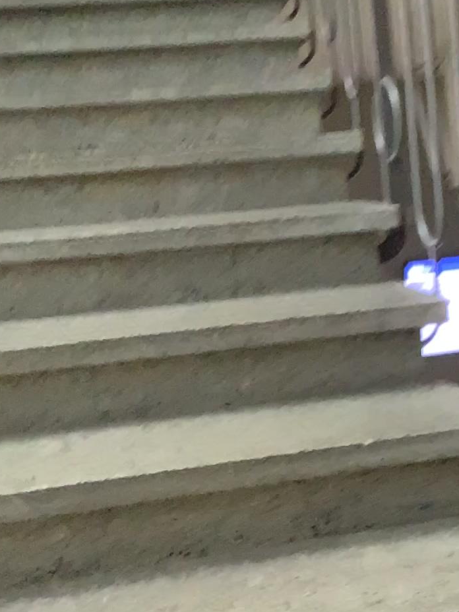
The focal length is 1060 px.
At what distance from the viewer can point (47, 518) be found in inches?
62.8

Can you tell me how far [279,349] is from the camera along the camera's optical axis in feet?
6.33

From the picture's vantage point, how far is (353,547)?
1614 mm

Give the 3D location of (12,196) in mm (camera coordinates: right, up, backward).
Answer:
(-487, 246, -2423)

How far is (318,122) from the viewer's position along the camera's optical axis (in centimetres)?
263

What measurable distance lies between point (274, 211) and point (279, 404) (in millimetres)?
489

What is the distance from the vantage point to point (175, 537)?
1628mm

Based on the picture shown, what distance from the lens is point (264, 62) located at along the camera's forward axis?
9.62 ft

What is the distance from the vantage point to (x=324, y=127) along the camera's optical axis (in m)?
2.60

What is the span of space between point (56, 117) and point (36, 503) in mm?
1270

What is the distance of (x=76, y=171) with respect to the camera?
241 centimetres

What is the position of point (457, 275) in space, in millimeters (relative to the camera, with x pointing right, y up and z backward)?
(391, 52, -1790)

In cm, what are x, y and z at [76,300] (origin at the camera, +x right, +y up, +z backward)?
(-30, 1, -213)

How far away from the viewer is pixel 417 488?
1.69 meters
